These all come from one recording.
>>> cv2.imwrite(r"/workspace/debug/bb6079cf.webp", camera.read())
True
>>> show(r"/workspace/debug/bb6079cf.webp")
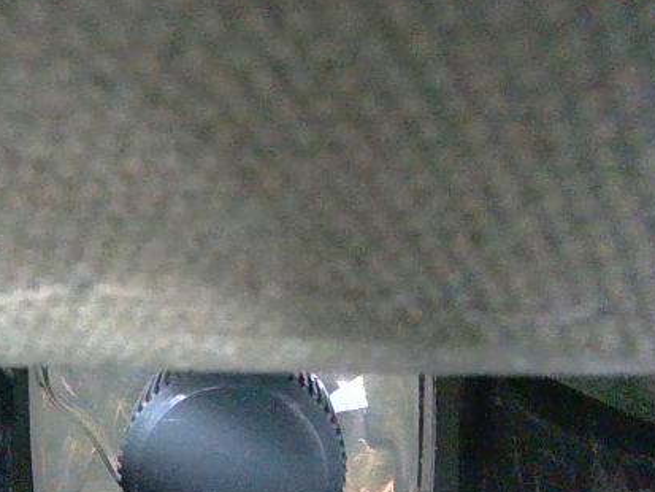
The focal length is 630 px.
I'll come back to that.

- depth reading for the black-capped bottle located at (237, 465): 74 mm.
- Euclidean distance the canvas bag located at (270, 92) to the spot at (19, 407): 79 mm.
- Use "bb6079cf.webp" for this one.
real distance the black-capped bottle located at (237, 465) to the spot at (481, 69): 53 mm.
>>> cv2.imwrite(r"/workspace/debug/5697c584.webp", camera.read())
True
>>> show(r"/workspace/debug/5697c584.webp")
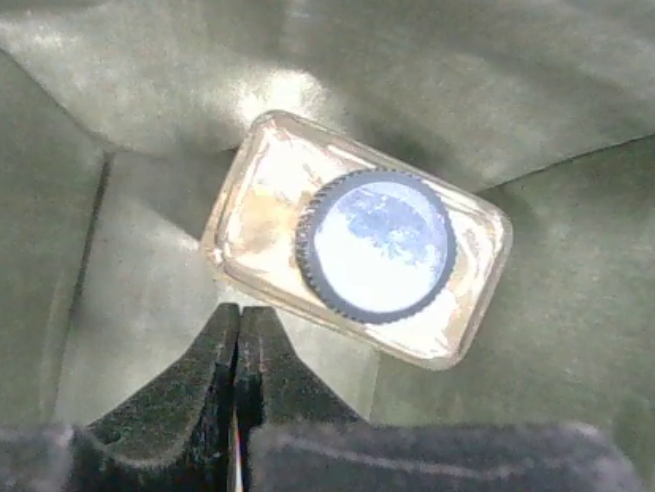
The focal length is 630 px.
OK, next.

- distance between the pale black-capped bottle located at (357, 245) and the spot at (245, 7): 70 mm.
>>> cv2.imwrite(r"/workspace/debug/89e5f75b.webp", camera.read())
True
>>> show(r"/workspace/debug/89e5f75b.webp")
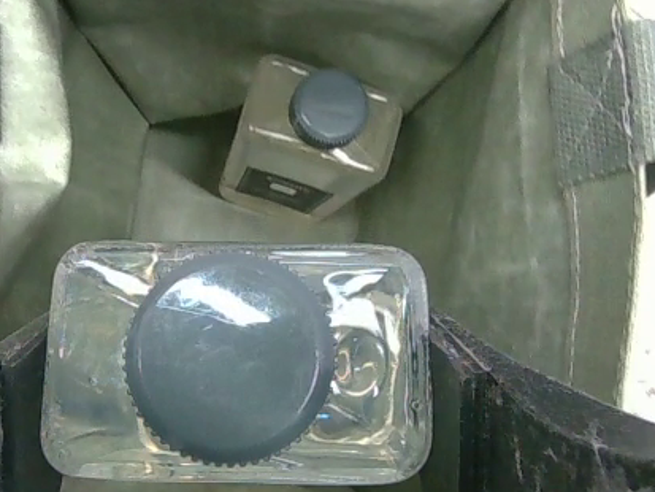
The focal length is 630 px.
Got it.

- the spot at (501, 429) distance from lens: 88 mm.
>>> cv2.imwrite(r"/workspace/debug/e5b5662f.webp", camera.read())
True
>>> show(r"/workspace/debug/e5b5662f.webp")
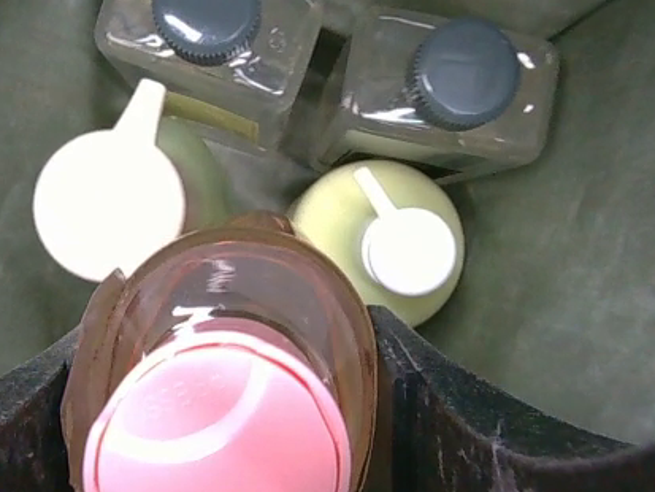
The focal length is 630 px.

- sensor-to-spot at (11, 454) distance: 75 mm.
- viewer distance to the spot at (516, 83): 211 mm.
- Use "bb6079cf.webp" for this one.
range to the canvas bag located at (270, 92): 49 mm.
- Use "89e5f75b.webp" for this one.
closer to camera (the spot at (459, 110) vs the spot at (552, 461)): The spot at (552, 461).
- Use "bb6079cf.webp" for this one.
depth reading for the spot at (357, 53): 47 mm.
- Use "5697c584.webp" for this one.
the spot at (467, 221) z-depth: 155 mm.
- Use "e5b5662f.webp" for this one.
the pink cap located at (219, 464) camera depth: 77 mm.
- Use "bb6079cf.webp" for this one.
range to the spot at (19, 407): 99 mm.
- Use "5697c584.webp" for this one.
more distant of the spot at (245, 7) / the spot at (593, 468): The spot at (245, 7).
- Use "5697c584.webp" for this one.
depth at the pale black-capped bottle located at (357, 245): 137 mm.
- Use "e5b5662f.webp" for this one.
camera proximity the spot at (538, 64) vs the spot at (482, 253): The spot at (538, 64).
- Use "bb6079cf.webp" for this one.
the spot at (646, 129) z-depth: 48 mm.
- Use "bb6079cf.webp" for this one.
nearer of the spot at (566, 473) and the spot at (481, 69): The spot at (481, 69).
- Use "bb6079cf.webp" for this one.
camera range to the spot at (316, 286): 58 mm.
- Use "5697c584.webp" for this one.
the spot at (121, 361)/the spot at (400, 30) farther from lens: The spot at (121, 361).
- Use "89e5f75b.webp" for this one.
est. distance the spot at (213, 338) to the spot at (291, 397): 16 mm.
